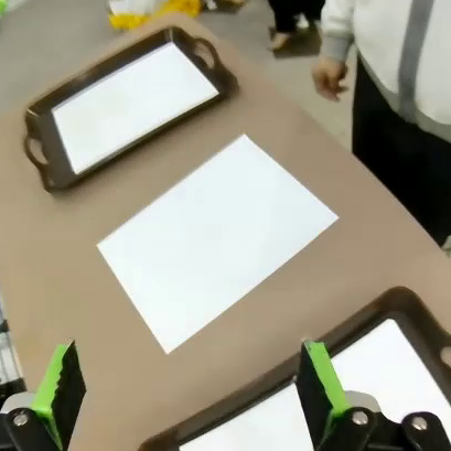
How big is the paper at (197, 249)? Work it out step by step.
Physical size ≈ 29.3 cm
Edge pixels: (132, 300), (291, 176)
Size in pixels = √((291 - 132)² + (300 - 176)²) = 202 px
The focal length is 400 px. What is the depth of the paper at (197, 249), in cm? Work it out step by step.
Distance from the camera = focal length × physical size / size in pixels = 400 × 29.3 / 202 = 58.0 cm
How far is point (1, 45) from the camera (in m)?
3.117
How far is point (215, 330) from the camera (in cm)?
49.7
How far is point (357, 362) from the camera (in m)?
0.422
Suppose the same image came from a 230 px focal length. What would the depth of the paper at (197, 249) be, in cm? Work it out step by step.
Distance from the camera = focal length × physical size / size in pixels = 230 × 29.3 / 202 = 33.4 cm
